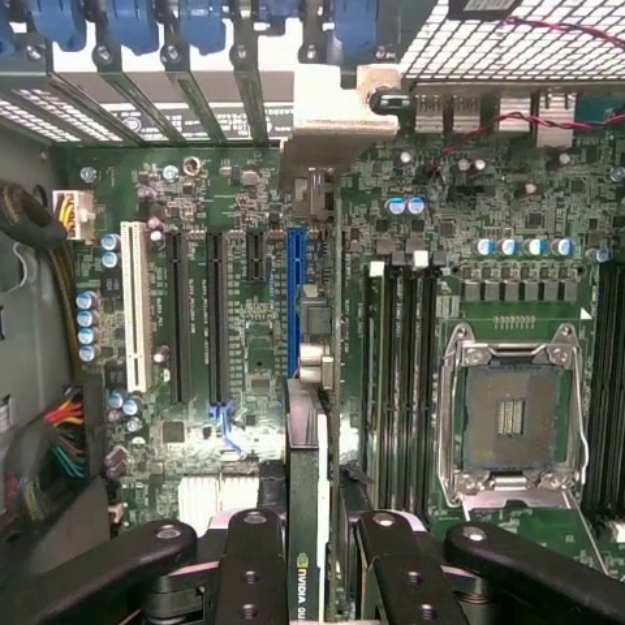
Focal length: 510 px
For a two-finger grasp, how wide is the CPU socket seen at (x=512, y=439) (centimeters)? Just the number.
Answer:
7.9
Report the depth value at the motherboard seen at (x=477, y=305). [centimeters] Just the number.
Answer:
26.9
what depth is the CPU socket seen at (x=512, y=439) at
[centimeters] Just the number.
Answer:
27.7
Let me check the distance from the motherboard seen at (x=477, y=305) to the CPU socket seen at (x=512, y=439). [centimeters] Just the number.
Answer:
7.7
